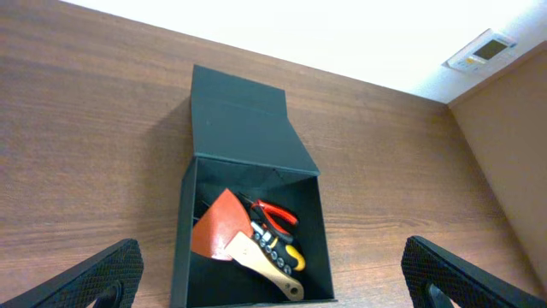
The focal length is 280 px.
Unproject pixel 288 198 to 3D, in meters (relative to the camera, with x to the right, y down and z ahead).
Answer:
(0.024, 0.076, 0.489)

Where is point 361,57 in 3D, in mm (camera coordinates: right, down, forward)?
(224, -252, 719)

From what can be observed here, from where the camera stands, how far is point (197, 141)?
38.9cm

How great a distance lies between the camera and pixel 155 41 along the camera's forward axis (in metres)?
0.526

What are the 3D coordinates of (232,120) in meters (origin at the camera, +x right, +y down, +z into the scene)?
(-0.075, -0.060, 0.485)

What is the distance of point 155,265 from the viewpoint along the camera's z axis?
14.13 inches

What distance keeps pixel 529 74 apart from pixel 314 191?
803 millimetres

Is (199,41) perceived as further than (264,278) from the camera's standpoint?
Yes

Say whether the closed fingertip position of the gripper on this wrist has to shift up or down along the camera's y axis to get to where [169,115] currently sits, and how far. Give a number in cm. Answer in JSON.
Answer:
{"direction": "up", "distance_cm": 10.0}

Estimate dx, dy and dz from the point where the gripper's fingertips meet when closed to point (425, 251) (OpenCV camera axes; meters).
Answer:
(0.046, -0.005, -0.013)

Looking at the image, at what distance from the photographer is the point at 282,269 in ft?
1.339

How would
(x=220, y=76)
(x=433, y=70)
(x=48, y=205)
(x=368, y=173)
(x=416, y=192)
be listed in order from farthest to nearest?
1. (x=433, y=70)
2. (x=416, y=192)
3. (x=368, y=173)
4. (x=220, y=76)
5. (x=48, y=205)

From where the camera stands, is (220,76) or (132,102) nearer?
(132,102)

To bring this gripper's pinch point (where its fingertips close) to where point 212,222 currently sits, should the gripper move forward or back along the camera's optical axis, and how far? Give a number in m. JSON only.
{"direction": "forward", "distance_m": 0.291}

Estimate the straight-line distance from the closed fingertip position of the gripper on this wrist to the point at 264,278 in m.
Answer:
0.342

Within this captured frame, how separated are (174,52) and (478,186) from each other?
0.907 meters

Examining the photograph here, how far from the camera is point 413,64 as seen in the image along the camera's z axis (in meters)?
0.773

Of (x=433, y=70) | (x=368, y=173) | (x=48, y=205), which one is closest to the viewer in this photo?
(x=48, y=205)

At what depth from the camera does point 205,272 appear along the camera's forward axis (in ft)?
1.243

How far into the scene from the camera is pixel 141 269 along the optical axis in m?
0.097

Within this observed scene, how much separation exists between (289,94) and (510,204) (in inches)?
29.64

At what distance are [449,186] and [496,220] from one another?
0.189 m

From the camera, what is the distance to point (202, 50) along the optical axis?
57.2cm

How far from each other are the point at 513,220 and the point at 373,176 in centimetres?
53.4

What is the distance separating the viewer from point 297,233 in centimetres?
45.9

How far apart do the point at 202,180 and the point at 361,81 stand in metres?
0.576

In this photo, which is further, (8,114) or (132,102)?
(132,102)
